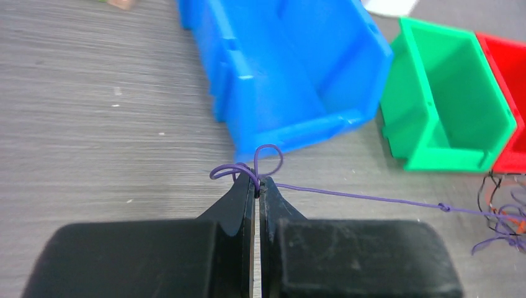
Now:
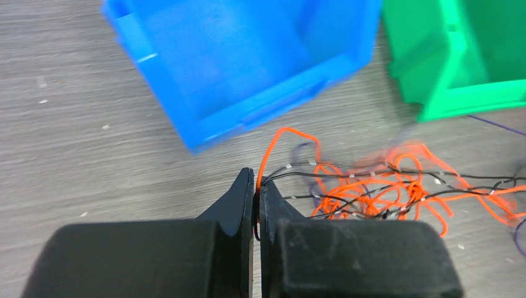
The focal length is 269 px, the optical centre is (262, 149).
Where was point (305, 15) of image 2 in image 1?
[326, 81]
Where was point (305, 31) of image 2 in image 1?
[324, 93]
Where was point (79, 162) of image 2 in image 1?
[134, 157]
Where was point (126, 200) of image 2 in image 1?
[168, 195]
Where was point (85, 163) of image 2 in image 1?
[139, 159]
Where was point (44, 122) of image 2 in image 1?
[112, 121]
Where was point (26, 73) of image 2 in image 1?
[107, 82]
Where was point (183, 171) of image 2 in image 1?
[219, 180]
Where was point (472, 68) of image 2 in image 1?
[440, 139]
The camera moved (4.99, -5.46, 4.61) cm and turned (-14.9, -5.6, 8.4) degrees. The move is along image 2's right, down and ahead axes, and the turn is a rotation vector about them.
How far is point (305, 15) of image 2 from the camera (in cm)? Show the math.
Same point in image 1: (326, 81)
Lens distortion: small
Without the rotation = (326, 81) rotated by (14.9, 5.6, -8.4) degrees = (346, -16)
Parallax in x = 346 - 305 = 41 px
Pixels from centre = 346 - 262 = 84 px
Depth = (focal length * move right - pixels from centre * move ahead) / parallax = (269 * 4.99 - 84 * 4.61) / 41 = (1342.31 - 387.24) / 41 = 955.07 / 41 = 23.3 cm
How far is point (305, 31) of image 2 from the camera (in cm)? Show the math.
Same point in image 1: (324, 93)
Lens distortion: small
Without the rotation = (324, 93) rotated by (14.9, 5.6, -8.4) degrees = (345, -1)
Parallax in x = 345 - 305 = 40 px
Pixels from centre = 345 - 262 = 83 px
Depth = (focal length * move right - pixels from centre * move ahead) / parallax = (269 * 4.99 - 83 * 4.61) / 40 = (1342.31 - 382.63) / 40 = 959.68 / 40 = 24.0 cm
